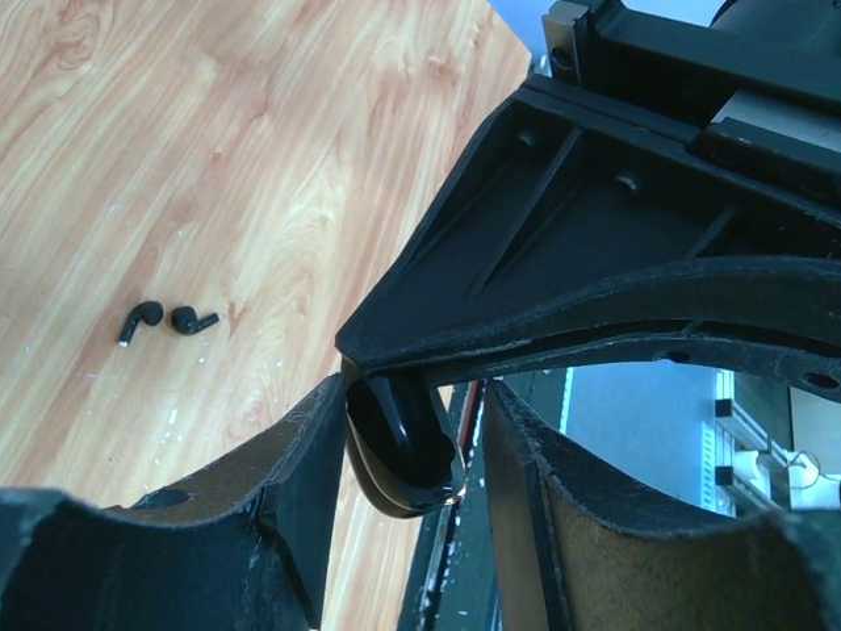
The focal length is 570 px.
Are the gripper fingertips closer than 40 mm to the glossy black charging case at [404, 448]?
yes
